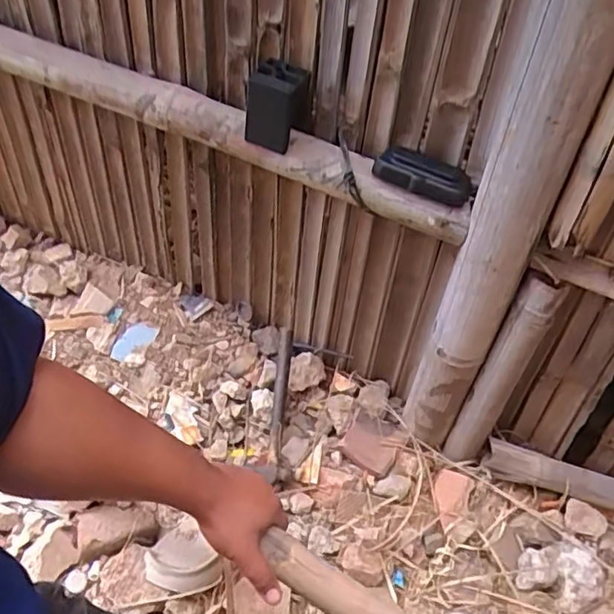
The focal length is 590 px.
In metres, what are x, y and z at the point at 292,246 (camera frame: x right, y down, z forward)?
(-0.022, -0.093, 0.897)

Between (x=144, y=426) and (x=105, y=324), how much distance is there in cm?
50.6

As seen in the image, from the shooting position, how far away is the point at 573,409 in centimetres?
82.4

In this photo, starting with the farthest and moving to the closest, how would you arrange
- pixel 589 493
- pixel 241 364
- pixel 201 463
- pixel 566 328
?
pixel 241 364, pixel 589 493, pixel 566 328, pixel 201 463

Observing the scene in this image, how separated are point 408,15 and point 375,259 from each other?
336 mm

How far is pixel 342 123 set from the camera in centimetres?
74.0

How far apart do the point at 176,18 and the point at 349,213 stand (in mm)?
329

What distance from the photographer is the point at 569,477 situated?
2.762ft

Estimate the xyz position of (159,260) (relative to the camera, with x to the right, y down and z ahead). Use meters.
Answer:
(-0.269, -0.085, 1.069)

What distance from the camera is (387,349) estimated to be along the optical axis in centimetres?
93.5

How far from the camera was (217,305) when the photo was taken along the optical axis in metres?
1.05

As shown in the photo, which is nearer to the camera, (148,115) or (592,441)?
(148,115)

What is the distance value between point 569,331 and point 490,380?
117mm

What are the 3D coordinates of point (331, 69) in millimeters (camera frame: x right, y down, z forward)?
(29, -282, 696)

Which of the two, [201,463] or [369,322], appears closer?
[201,463]

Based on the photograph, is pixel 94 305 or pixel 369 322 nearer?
pixel 369 322

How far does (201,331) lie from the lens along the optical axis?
1.01 m

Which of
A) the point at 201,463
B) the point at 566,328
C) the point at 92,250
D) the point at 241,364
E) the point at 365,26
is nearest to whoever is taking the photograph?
the point at 201,463

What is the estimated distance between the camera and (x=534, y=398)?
83.8 centimetres

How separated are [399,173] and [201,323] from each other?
48.4 cm

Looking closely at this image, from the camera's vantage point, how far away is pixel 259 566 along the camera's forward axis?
579mm

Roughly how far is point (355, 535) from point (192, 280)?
1.779 feet

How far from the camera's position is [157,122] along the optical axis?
0.78m
